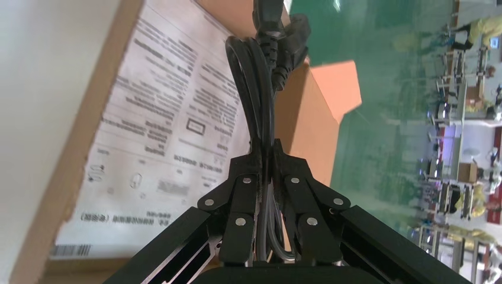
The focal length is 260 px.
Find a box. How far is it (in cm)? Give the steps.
Location: (467, 168)
Opposite edges: (467, 182), (468, 163)
Span in the image = sqrt((468 - 467)**2 + (182 - 163)**2) = 19 px
True span ~ 36.5 cm
Depth = focal length * true span / span in the image = 260 * 36.5 / 19 = 499.5 cm
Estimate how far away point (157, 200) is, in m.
0.208
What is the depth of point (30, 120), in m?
0.151
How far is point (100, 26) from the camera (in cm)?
17.3
